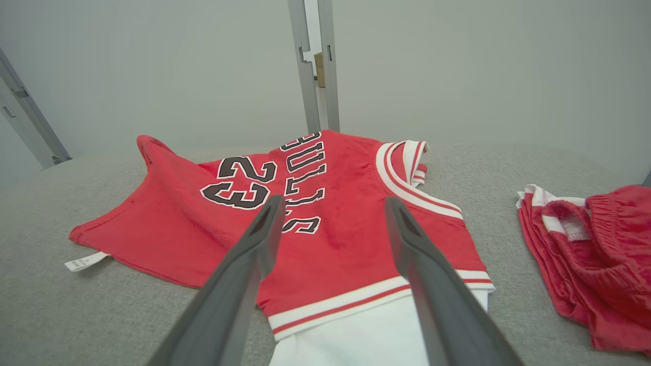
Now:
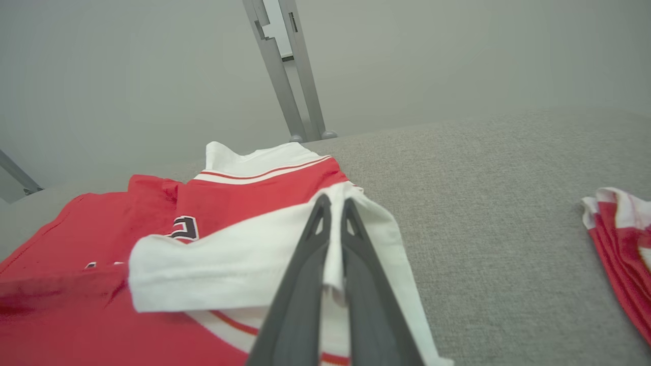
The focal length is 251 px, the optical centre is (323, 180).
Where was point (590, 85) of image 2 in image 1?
[563, 136]
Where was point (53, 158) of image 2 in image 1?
[92, 132]
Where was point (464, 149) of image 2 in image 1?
[449, 160]
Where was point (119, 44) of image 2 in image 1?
[182, 47]
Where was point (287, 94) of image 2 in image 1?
[313, 108]
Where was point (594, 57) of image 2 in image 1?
[567, 114]
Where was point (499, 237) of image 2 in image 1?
[461, 207]
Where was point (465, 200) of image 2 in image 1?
[444, 187]
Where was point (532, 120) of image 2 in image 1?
[501, 148]
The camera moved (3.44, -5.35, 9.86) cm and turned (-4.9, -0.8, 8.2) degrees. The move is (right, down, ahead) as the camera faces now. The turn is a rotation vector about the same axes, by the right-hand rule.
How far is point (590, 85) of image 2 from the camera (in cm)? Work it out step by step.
In image 1: (563, 136)
Lens distortion: too large to triangulate
Depth by eye: about 51.8 cm
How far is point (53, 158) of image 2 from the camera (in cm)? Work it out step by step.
In image 1: (92, 132)
Lens distortion: too large to triangulate
Depth by eye: about 77.4 cm
